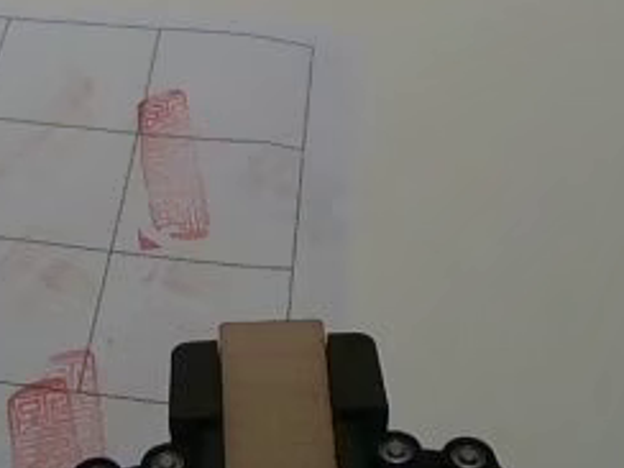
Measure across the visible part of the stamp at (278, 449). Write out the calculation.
Real size ≈ 1.8 cm
Endpoints: (222, 452), (335, 447)
Size in pixels = √((335 - 222)² + (452 - 447)²) = 113 px
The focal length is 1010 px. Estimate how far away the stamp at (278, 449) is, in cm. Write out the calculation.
Distance from the camera = focal length · real size / size in pixels = 1010 · 1.8 / 113 = 16.1 cm
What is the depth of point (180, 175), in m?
0.23
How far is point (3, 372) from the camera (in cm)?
20.8
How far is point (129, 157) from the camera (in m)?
0.24
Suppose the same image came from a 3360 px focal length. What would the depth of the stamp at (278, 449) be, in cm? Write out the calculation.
Distance from the camera = focal length · real size / size in pixels = 3360 · 1.8 / 113 = 53.5 cm
